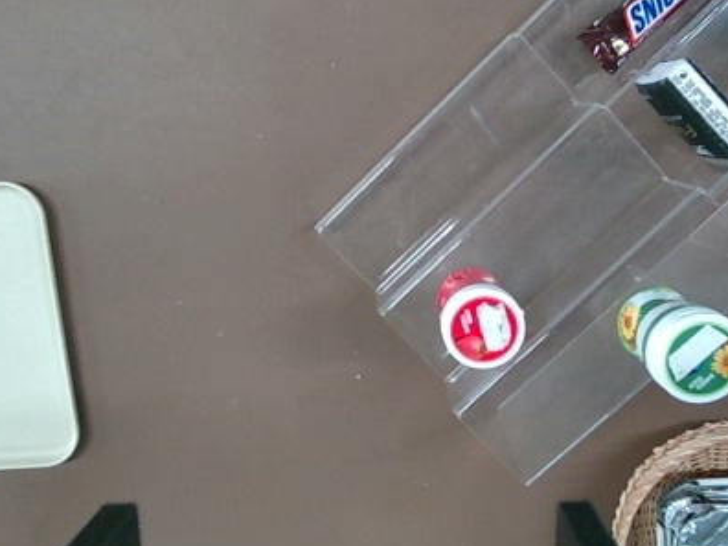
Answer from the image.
How far into the scene is pixel [261, 339], counting from the camera in mm? Digits only.
Answer: 644
How far into the scene is pixel [686, 383], counting from the camera in mm? Digits only.
Answer: 378
How far into the scene is pixel [438, 135], counting from the camera in mm? Digits only.
Answer: 597
How far into the scene is pixel [201, 10], counting from the camera in mm? Digits only.
Answer: 593
